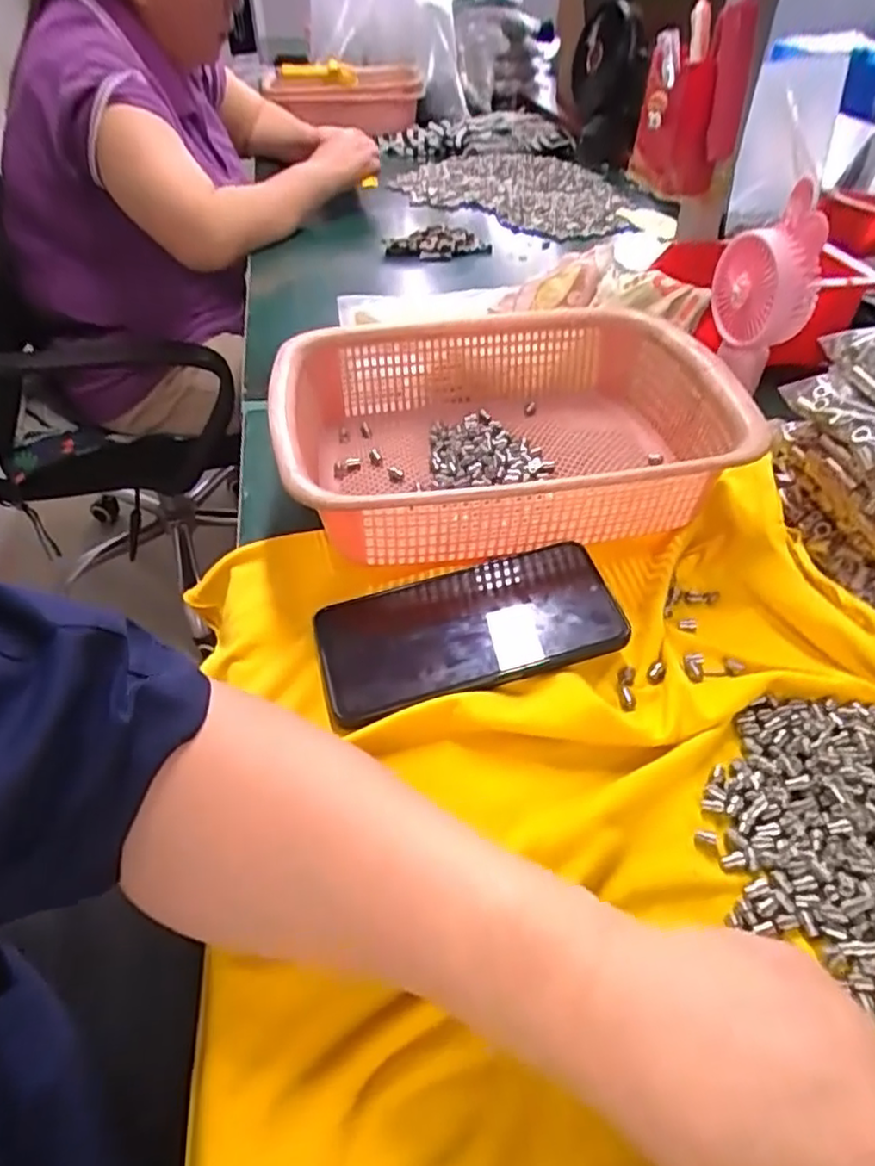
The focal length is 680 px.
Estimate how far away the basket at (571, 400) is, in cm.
46.4
